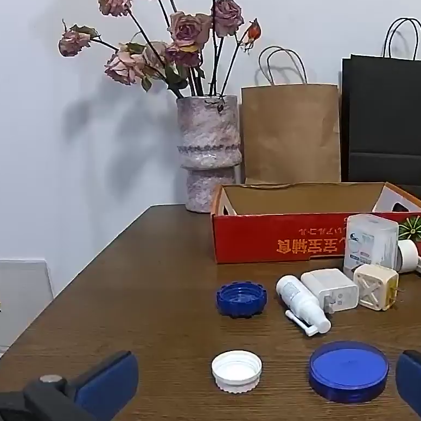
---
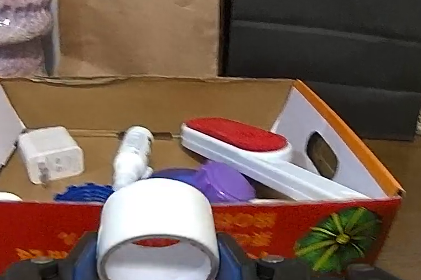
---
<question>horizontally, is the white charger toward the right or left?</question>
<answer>Left.</answer>
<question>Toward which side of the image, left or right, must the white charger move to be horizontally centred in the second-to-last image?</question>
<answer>Left.</answer>
